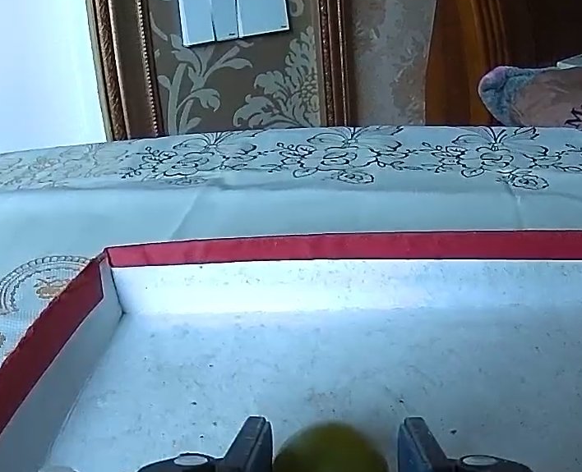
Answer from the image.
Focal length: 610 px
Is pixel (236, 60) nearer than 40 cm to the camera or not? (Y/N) N
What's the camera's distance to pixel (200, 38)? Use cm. 84.1 cm
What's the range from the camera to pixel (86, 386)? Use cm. 23.4 cm
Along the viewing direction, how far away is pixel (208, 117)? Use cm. 89.1 cm
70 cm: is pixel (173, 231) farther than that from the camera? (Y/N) N
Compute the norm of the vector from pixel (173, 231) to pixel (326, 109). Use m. 0.687 m
